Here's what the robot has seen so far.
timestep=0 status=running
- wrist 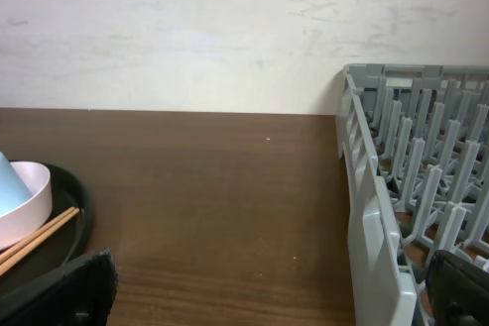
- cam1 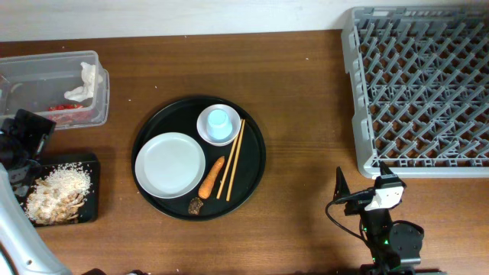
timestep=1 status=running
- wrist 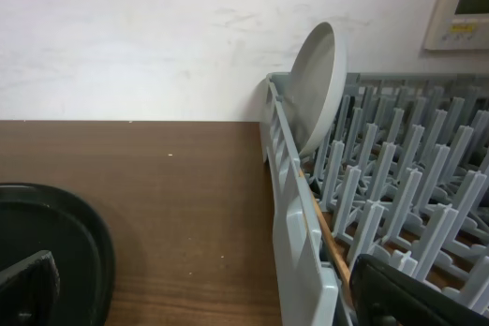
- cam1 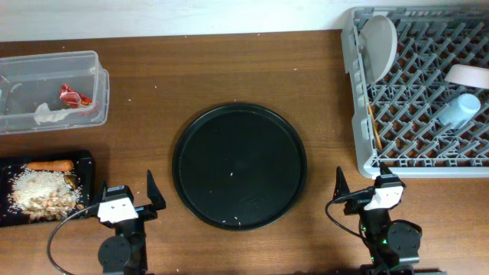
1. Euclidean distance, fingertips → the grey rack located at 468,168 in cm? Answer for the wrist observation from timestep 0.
about 32.6 cm
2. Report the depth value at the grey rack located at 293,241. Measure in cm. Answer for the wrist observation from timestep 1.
about 24.7 cm
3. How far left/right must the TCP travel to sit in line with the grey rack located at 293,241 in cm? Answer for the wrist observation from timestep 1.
right: 7.6 cm
